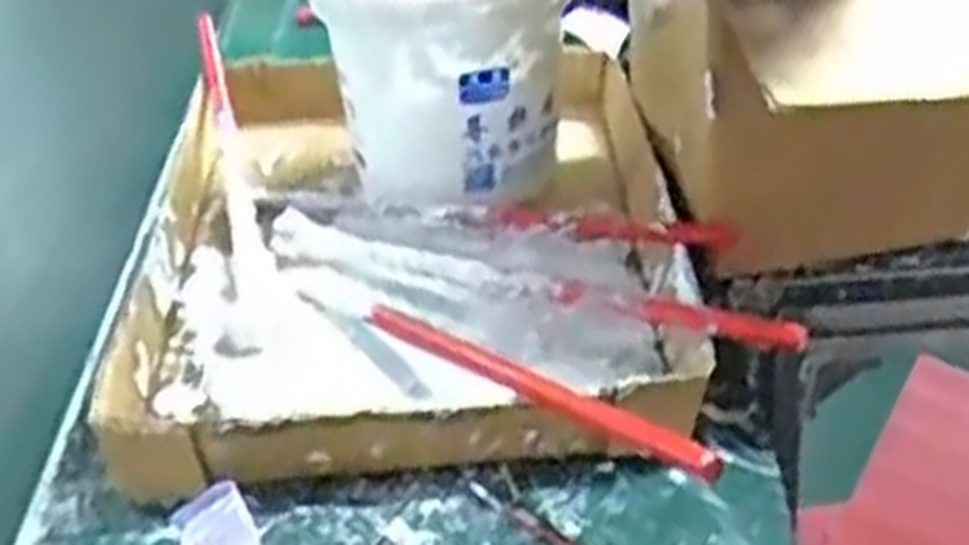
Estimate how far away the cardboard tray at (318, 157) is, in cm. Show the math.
Edges: (102, 359), (714, 359)
True span ≈ 30.6 cm
Apparent span = 714 − 102 = 612 px
Focal length ≈ 1280 px
Depth = focal length × true span ÷ apparent span = 1280 × 30.6 ÷ 612 = 64.0 cm
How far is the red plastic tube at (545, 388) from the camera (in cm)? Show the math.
Edges: (366, 316), (721, 469)
True span ≈ 14.9 cm
Apparent span = √((721 − 366)² + (469 − 316)²) = 387 px
Depth = focal length × true span ÷ apparent span = 1280 × 14.9 ÷ 387 = 49.3 cm
